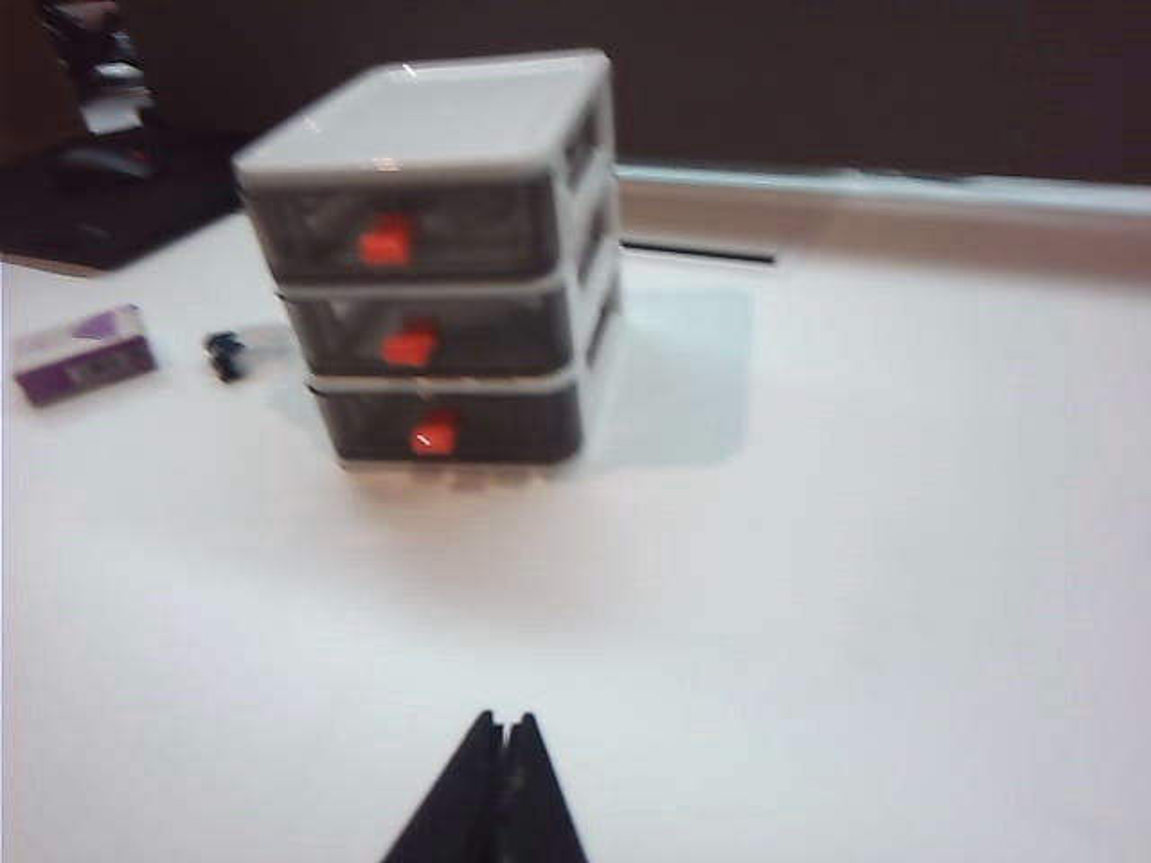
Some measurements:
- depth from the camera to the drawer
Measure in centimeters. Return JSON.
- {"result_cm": 34}
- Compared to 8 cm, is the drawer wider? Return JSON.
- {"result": false}
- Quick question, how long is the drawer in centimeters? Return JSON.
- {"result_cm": 12}
